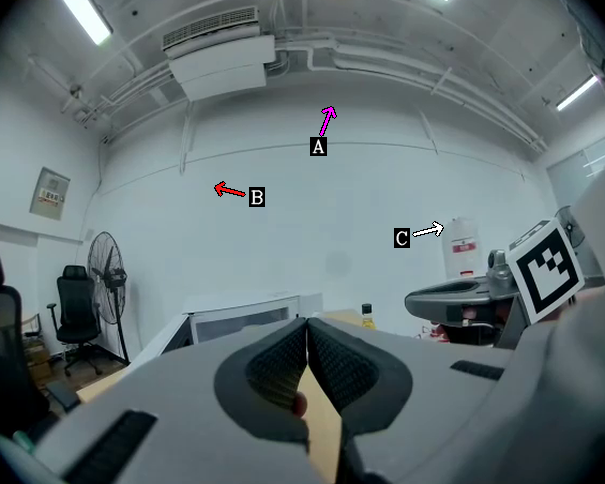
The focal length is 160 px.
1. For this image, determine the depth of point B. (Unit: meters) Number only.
1.23
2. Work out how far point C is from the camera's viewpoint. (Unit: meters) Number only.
1.21
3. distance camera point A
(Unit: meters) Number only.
1.39
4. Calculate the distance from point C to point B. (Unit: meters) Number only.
2.03
